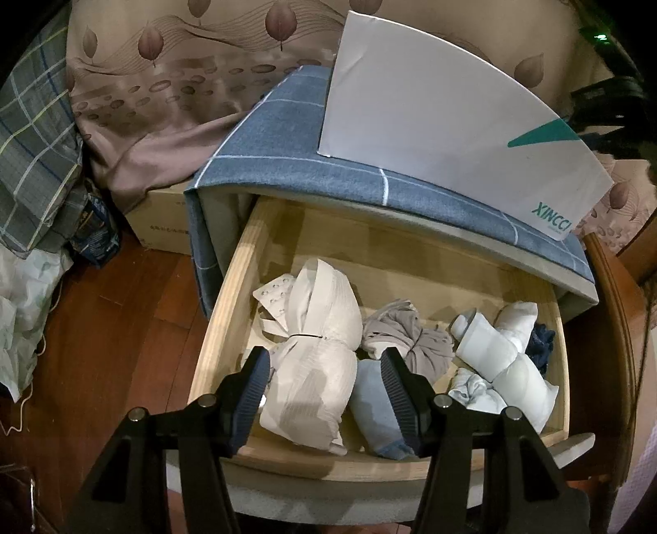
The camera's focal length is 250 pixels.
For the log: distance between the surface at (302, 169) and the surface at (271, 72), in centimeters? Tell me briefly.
The distance from the surface at (302, 169) to the surface at (271, 72) is 39.5 cm.
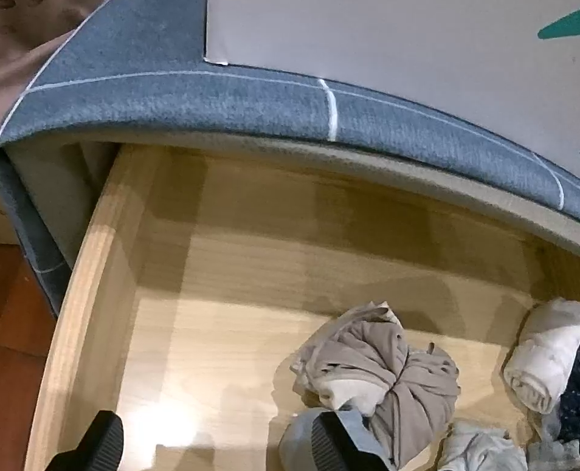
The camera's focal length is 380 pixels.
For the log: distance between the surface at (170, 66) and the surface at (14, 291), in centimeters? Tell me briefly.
The distance from the surface at (170, 66) to the surface at (14, 291) is 56.6 cm.
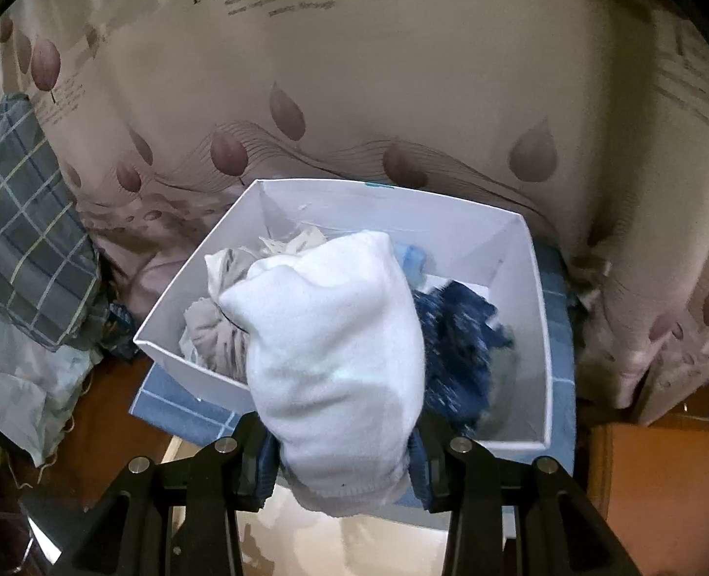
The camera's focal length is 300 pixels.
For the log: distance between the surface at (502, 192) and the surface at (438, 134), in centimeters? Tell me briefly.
The distance from the surface at (502, 192) to the surface at (438, 134) is 10.5 cm.
